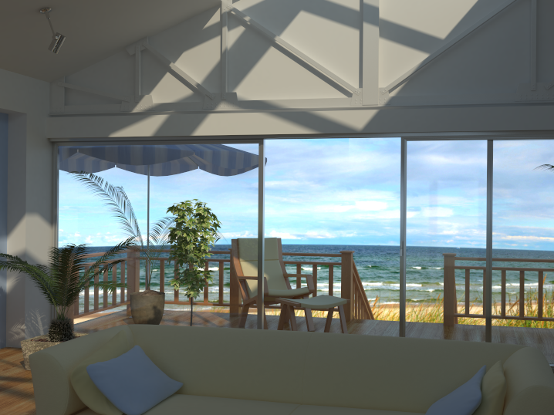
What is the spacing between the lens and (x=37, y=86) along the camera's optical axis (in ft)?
22.0

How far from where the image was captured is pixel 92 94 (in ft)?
22.4

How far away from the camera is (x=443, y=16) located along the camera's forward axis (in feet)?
19.1

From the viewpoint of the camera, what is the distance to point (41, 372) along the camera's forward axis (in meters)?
3.34

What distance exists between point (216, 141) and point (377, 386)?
3.52 meters

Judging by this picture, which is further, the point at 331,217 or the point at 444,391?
the point at 331,217

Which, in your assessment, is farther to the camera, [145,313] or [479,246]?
[145,313]

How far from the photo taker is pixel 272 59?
20.6 feet

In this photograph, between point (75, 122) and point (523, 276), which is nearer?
point (523, 276)

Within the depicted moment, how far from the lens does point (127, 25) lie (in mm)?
6218

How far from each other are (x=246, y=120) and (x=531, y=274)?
283 centimetres

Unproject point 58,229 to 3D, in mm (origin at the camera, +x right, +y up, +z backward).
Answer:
(-2172, -219, -6967)

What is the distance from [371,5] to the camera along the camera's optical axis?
596 centimetres

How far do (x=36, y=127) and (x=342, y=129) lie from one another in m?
2.97

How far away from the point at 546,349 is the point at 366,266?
277 inches

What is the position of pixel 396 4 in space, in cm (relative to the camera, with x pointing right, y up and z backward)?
(106, 179, -596)

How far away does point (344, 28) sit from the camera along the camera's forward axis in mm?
6093

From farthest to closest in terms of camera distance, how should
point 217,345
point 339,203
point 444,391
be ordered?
point 339,203 > point 217,345 > point 444,391

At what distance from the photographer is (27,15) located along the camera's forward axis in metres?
5.46

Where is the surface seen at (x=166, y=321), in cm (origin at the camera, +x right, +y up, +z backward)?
(-105, -109, -663)

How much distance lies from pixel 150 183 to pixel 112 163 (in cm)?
45

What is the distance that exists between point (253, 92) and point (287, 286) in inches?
99.4

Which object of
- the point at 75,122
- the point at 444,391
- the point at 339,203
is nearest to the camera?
the point at 444,391
